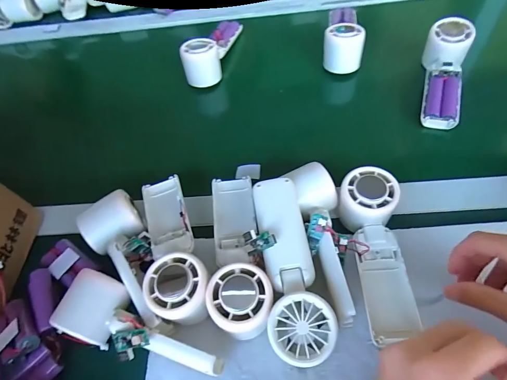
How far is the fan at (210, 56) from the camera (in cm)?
54.3
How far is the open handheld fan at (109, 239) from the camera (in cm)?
34.0
